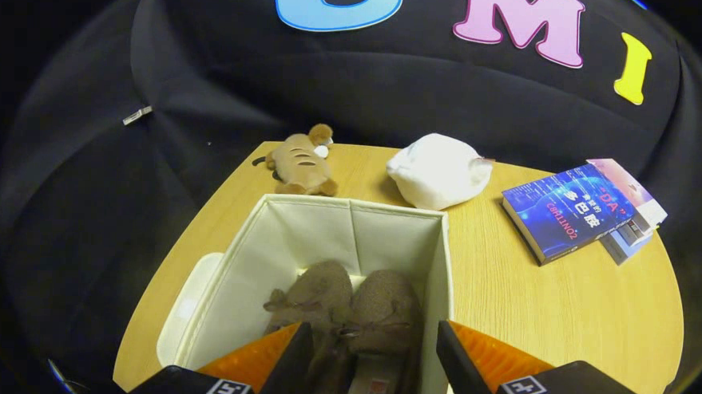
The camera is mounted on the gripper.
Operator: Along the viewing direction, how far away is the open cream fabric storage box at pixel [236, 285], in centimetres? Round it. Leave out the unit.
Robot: 22
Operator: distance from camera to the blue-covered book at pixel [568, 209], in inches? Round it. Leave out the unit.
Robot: 14
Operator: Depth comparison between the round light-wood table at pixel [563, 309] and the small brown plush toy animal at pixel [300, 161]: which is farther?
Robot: small brown plush toy animal
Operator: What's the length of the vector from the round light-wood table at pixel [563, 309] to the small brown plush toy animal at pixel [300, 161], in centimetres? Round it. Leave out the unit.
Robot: 56
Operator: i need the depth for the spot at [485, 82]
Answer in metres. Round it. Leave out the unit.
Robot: 0.51
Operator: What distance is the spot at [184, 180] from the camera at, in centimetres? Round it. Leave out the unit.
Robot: 82
